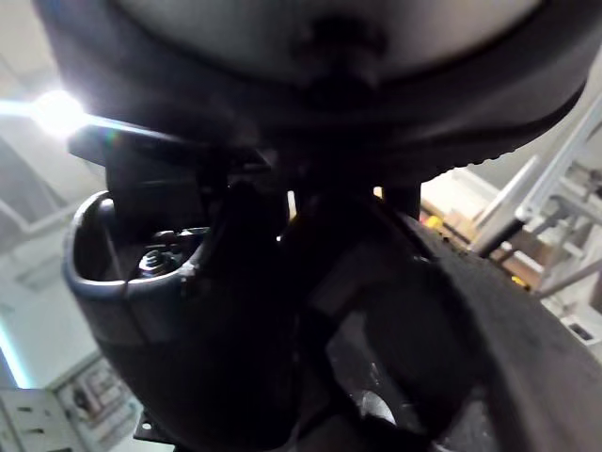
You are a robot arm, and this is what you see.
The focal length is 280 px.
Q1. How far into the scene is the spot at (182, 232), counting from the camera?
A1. Looks like 7.0 centimetres.

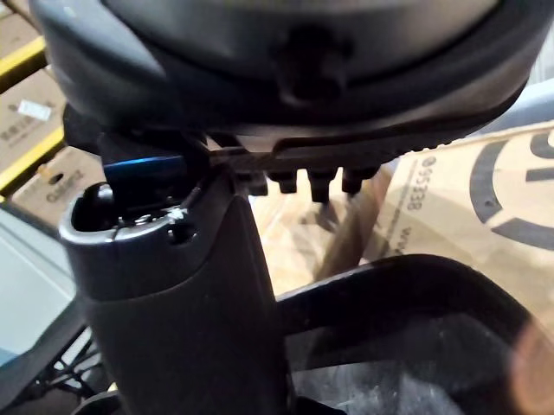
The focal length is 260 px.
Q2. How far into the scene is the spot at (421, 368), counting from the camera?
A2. Looks like 10.8 centimetres.

